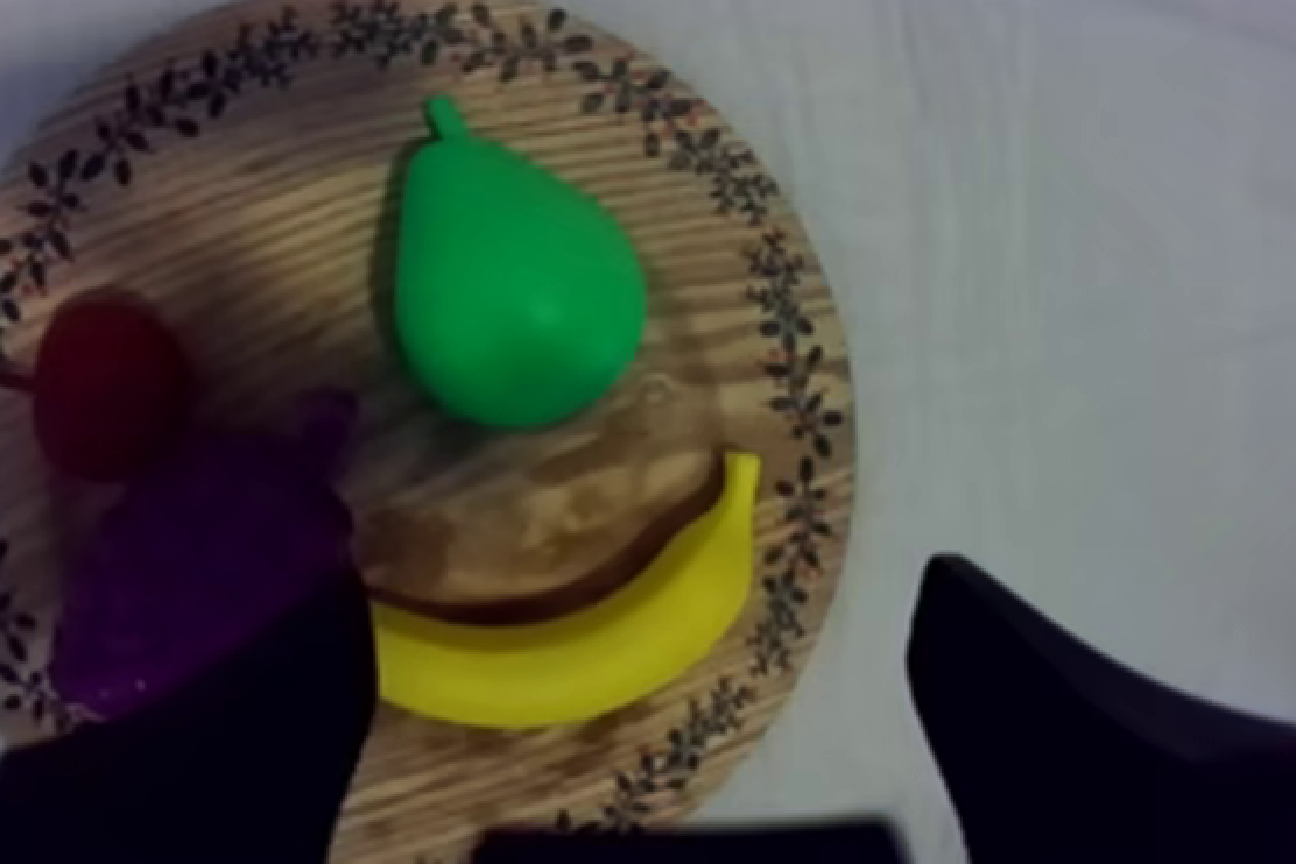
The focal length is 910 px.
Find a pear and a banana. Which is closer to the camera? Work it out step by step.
Pear: at (516, 264), depth ≈ 23.1 cm
Banana: at (544, 674), depth ≈ 27.2 cm
Comparison: 23.1 < 27.2
Answer: pear
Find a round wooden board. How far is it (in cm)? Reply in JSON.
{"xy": [196, 189], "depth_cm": 24.3}
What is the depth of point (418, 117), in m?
0.263
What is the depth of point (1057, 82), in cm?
35.8
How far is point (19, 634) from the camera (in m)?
0.240
